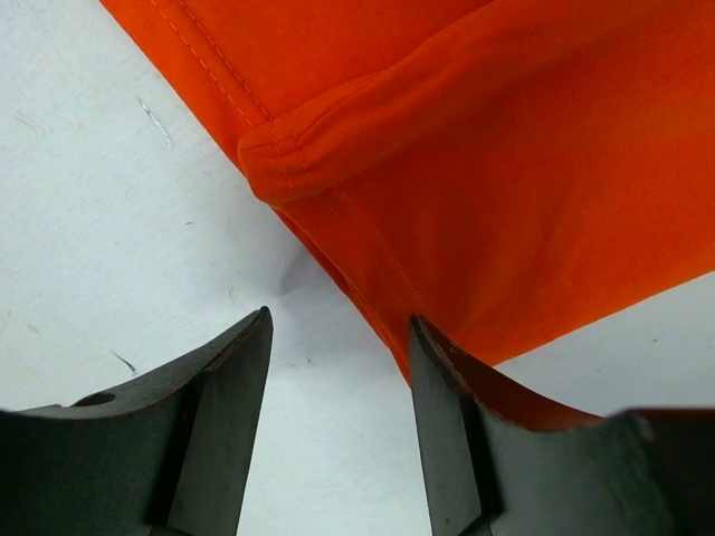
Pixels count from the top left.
Along the tool axis, the orange tee at x=493, y=168 sits beyond the tool tip by 25 mm.
With respect to the gripper tips, the lateral displacement of the orange tee at x=493, y=168 is 46 mm right.
